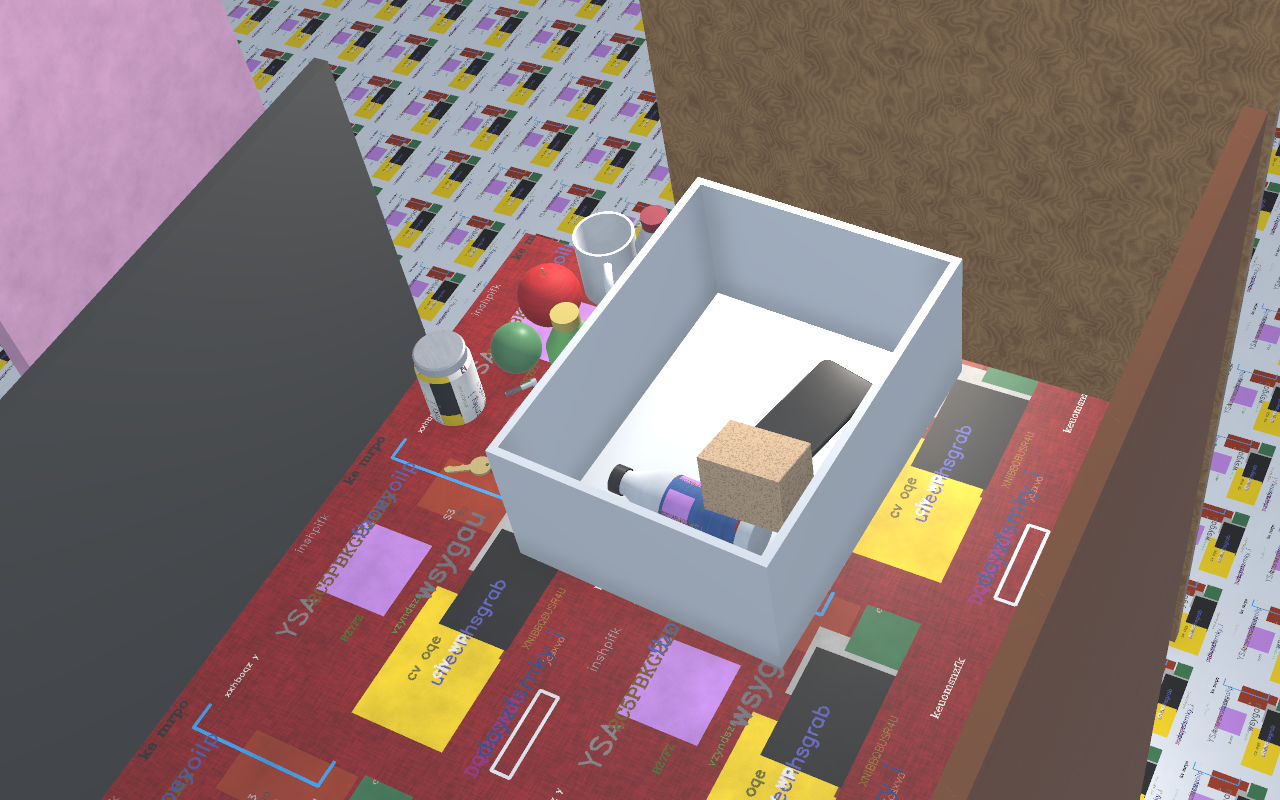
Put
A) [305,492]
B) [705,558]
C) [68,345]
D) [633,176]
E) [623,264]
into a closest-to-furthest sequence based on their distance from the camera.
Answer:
[705,558]
[68,345]
[623,264]
[305,492]
[633,176]

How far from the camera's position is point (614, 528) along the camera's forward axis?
1553mm

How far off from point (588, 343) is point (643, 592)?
25.1cm

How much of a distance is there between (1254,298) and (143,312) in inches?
79.32

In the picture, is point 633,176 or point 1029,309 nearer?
point 1029,309

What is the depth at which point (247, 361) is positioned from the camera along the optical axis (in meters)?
1.989

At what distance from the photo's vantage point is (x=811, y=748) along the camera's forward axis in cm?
152.4

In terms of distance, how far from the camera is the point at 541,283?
1.854 metres

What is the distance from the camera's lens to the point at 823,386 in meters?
1.775

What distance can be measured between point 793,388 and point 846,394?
5.7cm

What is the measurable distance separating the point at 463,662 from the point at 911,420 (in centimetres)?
50.1

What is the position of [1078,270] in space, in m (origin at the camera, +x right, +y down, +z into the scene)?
(0.543, -0.160, 2.091)

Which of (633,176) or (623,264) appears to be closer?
(623,264)

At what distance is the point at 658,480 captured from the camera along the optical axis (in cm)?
166.7

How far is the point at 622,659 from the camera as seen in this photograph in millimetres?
1612

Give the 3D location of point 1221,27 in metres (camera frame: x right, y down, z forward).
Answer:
(0.596, -0.382, 1.730)

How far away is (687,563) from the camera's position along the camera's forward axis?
1526 mm
